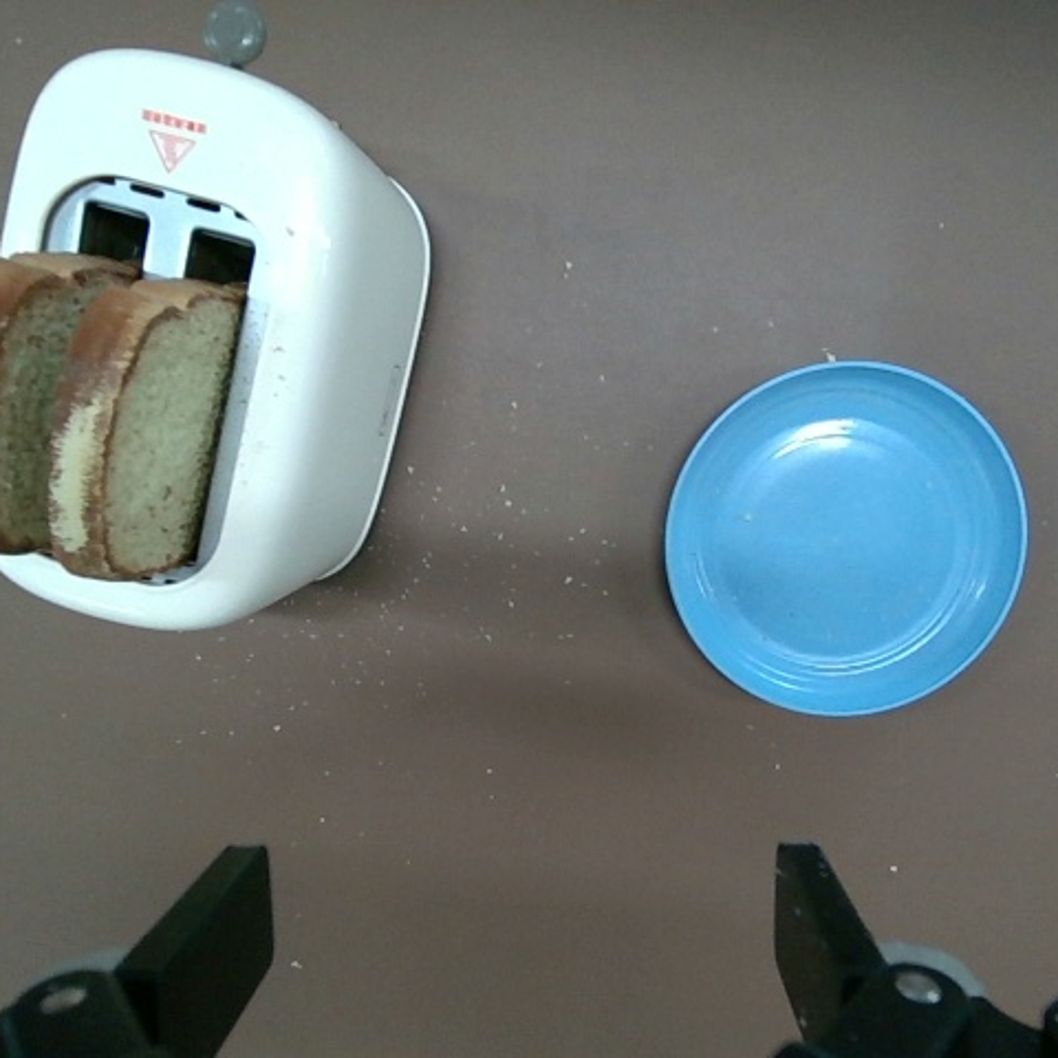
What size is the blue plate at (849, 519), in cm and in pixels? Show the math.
True size ≈ 19.8 cm
Edges: (666, 538), (1026, 538)
Apparent size = 1026 - 666 = 360 px
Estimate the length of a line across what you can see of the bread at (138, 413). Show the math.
True size ≈ 10.0 cm
Edges: (109, 578), (163, 281)
Apparent size = √((163 - 109)² + (578 - 281)²) = 302 px
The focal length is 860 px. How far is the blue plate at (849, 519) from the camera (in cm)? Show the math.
Distance = focal length · true size / apparent size = 860 · 19.8 / 360 = 47.3 cm
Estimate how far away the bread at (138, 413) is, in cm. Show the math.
Distance = focal length · true size / apparent size = 860 · 10.0 / 302 = 28.5 cm
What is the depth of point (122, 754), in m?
0.52
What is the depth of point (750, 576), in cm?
49.0
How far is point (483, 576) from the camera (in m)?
0.50
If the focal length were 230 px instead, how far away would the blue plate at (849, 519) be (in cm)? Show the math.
Distance = focal length · true size / apparent size = 230 · 19.8 / 360 = 12.7 cm
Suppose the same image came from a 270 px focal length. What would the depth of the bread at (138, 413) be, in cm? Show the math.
Distance = focal length · true size / apparent size = 270 · 10.0 / 302 = 8.9 cm
